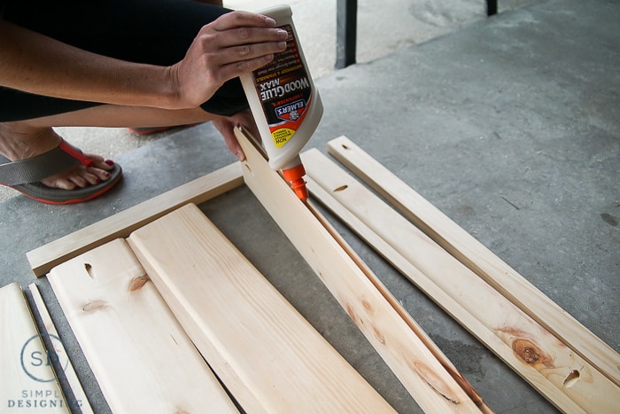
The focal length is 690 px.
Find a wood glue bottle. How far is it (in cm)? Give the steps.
Pixel: (284, 103)
Opposite edges: (279, 5), (300, 199)
Span in pixels = √((300 - 279)² + (199 - 5)²) = 195 px
Actual span ≈ 22.7 cm
Distance = focal length × actual span / span in pixels = 690 × 22.7 / 195 = 80.3 cm
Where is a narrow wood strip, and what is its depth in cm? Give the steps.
Pixel: (476, 256)
Opposite edges: (330, 142), (617, 371)
Span in pixels = √((617 - 330)² + (371 - 142)²) = 367 px
Actual span ≈ 46.6 cm
Distance = focal length × actual span / span in pixels = 690 × 46.6 / 367 = 87.6 cm
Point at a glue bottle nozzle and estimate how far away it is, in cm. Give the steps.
Pixel: (297, 180)
Opposite edges: (291, 167), (304, 199)
Span in pixels = √((304 - 291)² + (199 - 167)²) = 35 px
Actual span ≈ 4.2 cm
Distance = focal length × actual span / span in pixels = 690 × 4.2 / 35 = 82.8 cm
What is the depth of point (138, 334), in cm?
81.8
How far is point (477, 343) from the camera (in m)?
0.812
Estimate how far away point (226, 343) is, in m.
0.800
